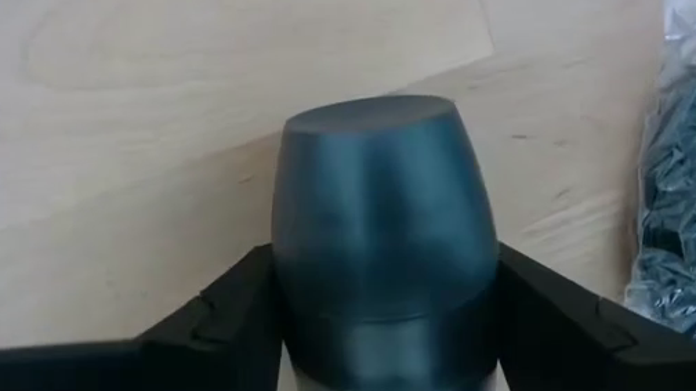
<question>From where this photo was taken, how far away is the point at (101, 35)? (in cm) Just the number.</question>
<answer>8.3</answer>
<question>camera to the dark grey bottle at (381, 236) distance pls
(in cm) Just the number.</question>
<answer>7.4</answer>
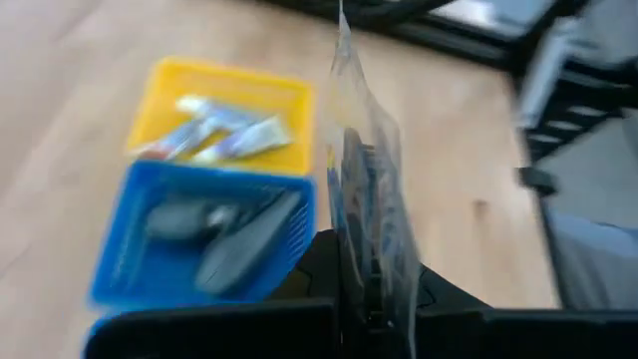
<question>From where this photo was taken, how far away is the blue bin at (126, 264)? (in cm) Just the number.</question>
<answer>24.7</answer>
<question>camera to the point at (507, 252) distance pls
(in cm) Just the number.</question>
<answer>36.4</answer>
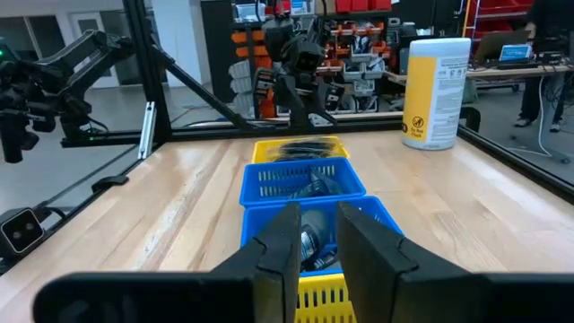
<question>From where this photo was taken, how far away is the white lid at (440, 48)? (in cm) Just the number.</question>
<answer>52.1</answer>
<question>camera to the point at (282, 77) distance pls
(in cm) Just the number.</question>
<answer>51.9</answer>
